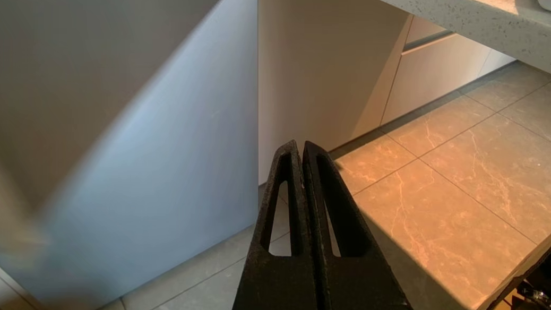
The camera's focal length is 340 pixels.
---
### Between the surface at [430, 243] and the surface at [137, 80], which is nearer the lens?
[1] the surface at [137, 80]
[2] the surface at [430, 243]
1

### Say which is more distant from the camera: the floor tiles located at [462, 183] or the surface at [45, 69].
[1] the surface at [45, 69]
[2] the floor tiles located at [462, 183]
2

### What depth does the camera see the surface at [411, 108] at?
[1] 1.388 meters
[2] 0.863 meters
1

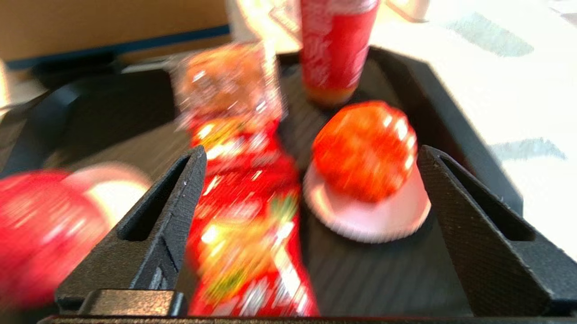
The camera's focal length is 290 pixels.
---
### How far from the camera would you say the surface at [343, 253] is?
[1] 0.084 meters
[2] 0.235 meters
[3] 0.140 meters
2

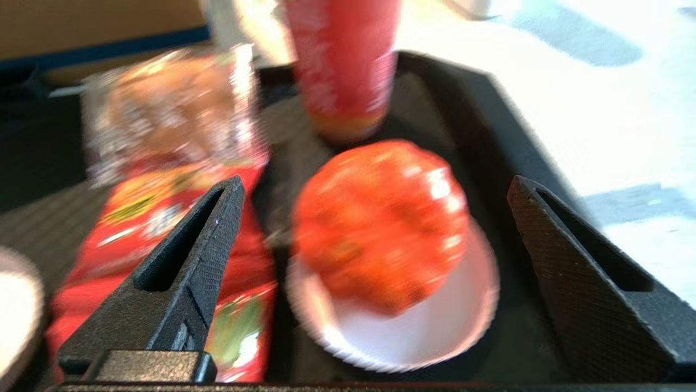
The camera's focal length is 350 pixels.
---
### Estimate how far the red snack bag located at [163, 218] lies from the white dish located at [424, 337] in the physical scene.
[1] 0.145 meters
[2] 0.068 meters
1

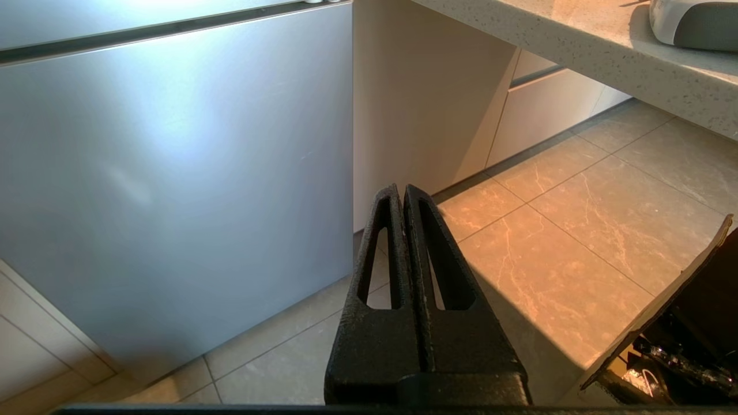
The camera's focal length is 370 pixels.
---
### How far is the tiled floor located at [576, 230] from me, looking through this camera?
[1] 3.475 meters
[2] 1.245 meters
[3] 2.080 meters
2

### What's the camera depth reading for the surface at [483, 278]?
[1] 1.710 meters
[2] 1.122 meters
2

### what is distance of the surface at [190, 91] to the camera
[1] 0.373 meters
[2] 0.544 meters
2

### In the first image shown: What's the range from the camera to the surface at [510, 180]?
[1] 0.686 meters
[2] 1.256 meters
2

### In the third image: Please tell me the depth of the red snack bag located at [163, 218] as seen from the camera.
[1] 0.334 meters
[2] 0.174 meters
2

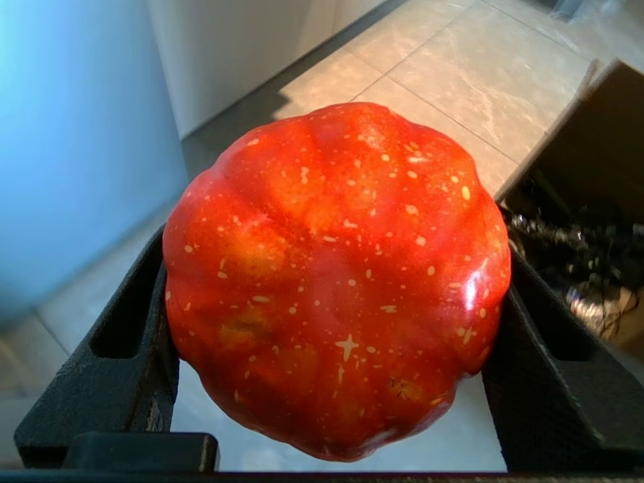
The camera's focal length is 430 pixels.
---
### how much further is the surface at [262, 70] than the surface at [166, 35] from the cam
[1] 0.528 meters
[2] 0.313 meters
2

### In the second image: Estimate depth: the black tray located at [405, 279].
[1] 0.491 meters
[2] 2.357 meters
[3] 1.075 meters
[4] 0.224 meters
4

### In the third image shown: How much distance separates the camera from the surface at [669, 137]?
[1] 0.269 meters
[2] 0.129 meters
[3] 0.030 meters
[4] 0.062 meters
1

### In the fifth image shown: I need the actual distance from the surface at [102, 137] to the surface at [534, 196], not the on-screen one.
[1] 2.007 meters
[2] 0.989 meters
2

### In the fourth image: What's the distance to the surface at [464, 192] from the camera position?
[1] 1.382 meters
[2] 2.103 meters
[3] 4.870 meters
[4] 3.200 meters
1

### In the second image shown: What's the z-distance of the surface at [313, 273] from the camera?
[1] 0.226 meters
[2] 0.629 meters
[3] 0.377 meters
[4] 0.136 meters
1

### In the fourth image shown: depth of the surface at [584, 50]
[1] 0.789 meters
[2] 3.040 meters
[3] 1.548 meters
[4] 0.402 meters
4

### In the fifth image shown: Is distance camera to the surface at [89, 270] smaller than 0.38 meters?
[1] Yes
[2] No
2

